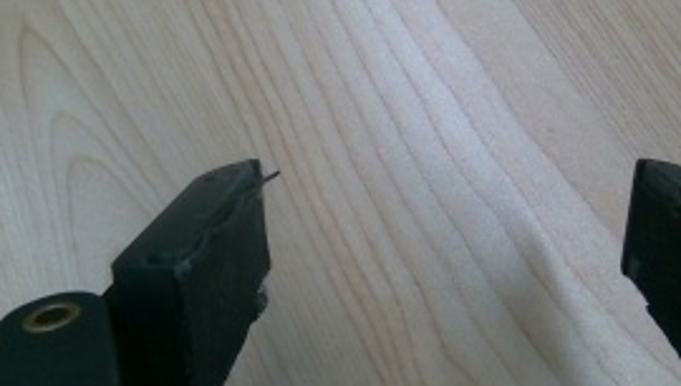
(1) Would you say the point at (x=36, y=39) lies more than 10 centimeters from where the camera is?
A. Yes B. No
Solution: A. Yes
